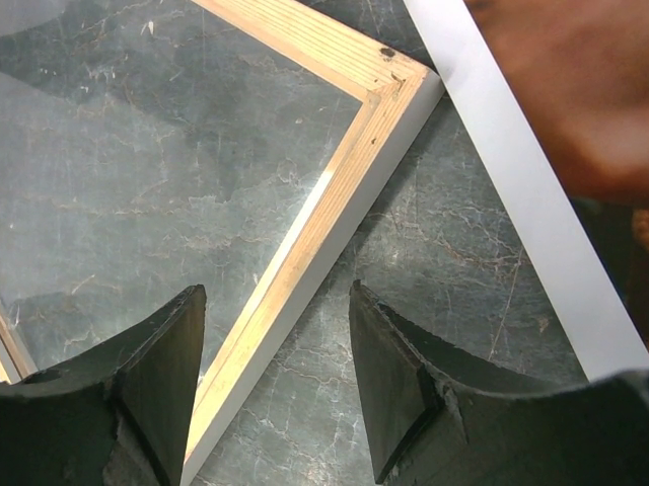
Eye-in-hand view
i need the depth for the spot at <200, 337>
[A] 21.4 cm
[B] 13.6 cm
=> [B] 13.6 cm
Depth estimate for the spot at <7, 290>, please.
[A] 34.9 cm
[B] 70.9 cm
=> [A] 34.9 cm
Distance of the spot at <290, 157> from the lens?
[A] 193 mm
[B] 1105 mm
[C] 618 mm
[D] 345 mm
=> [A] 193 mm
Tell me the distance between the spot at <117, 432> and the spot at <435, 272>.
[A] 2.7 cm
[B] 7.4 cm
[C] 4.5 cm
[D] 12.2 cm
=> [D] 12.2 cm
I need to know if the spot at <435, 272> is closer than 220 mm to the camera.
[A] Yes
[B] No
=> [A] Yes
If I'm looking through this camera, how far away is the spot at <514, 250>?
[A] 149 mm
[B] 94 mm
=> [A] 149 mm
